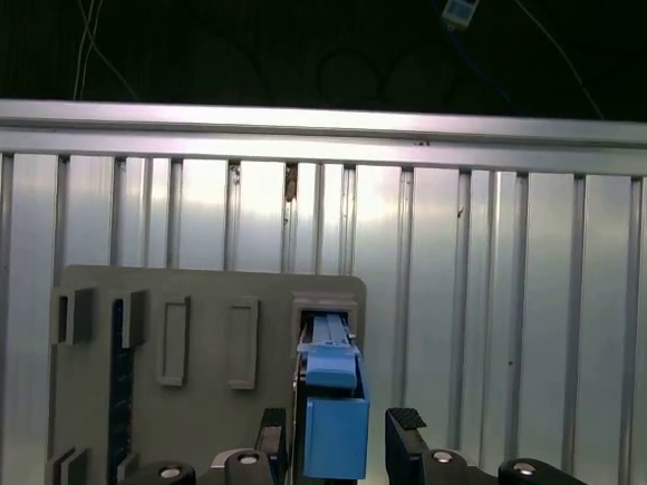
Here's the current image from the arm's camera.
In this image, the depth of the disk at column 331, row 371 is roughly 15.0 centimeters.
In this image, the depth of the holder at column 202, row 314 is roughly 29.3 centimeters.
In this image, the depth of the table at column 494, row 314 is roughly 30.8 centimeters.
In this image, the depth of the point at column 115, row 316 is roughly 27.1 centimeters.
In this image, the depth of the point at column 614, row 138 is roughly 30.7 centimeters.
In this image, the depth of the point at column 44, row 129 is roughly 30.5 centimeters.
